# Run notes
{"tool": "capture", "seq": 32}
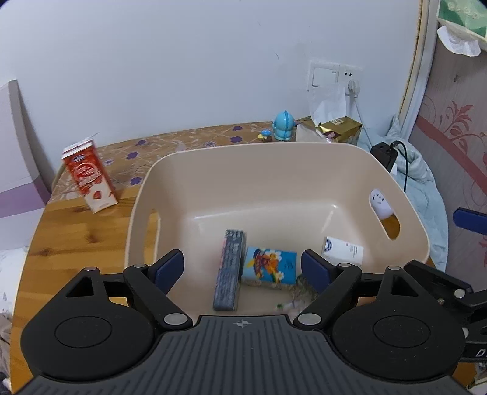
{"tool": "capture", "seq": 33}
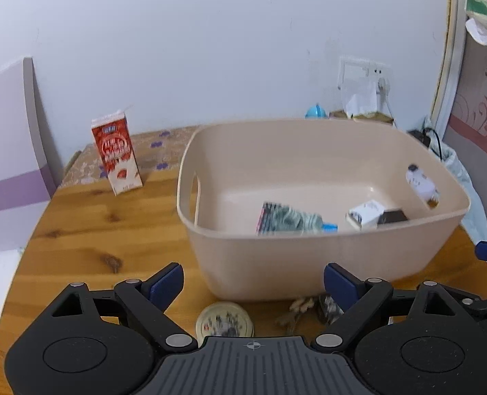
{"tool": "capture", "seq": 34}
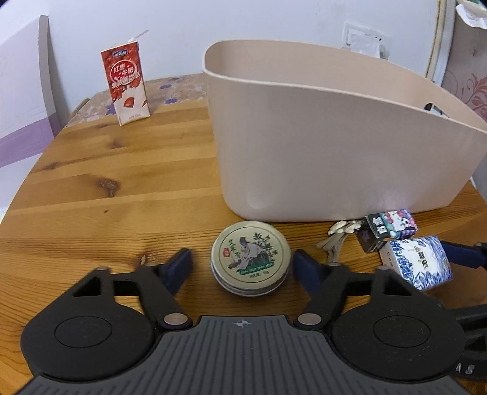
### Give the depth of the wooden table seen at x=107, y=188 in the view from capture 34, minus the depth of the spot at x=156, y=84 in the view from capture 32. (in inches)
-9.6 inches.

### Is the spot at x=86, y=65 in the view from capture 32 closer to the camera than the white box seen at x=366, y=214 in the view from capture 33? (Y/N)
N.

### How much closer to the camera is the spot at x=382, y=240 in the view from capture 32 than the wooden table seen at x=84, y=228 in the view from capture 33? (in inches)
3.3 inches.

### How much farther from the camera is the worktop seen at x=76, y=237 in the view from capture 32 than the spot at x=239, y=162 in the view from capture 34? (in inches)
7.3 inches.

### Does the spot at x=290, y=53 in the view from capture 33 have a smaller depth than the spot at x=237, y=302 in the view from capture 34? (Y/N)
N.

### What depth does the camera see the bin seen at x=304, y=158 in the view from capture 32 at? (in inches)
12.1 inches.

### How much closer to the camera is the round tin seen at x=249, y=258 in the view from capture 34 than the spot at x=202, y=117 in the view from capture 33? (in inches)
18.5 inches.

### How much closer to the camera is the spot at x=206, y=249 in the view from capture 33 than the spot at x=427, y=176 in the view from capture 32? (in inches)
13.5 inches.

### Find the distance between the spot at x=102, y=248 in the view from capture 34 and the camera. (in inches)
6.6 inches.

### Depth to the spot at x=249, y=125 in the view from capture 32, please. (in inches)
22.6 inches.

